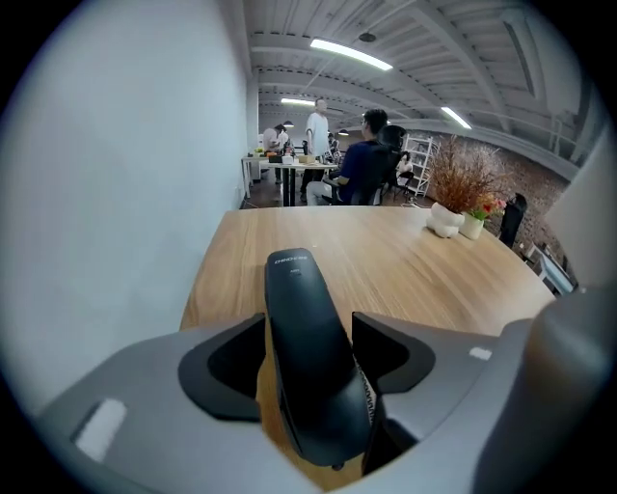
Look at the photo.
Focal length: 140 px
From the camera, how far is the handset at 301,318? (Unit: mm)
103 millimetres
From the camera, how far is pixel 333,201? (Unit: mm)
1415 millimetres
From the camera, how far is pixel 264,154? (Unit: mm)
2356 millimetres
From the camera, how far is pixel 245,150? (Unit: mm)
2500 millimetres
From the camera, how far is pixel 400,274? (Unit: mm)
220 millimetres
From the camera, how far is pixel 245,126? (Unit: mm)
2354 millimetres
